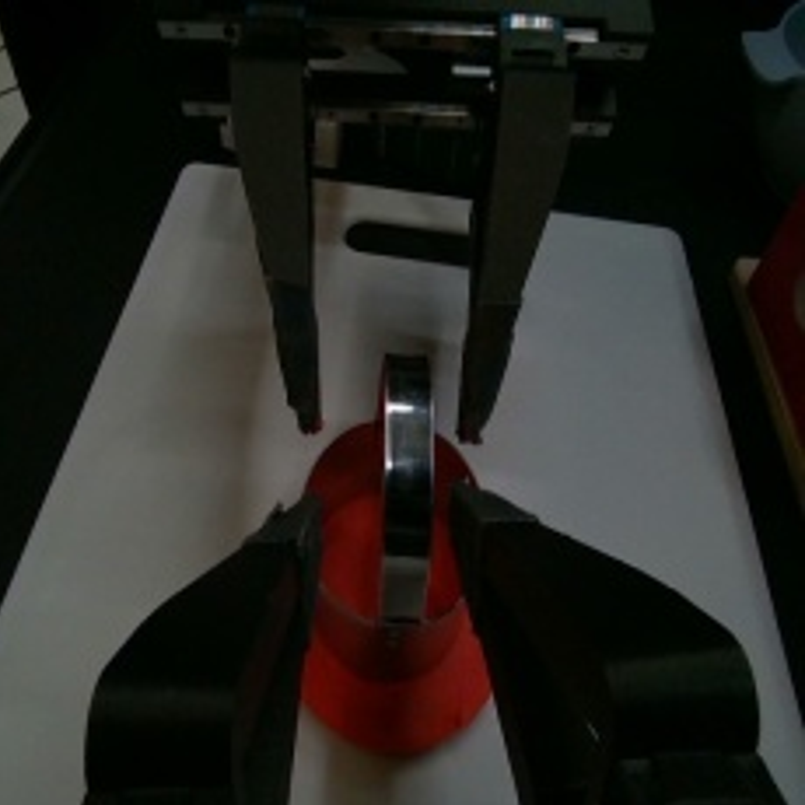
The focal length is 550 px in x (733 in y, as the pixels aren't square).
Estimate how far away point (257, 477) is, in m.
0.24
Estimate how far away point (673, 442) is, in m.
0.26
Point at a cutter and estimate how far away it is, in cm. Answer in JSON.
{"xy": [411, 491], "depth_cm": 14.4}
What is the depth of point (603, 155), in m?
0.37
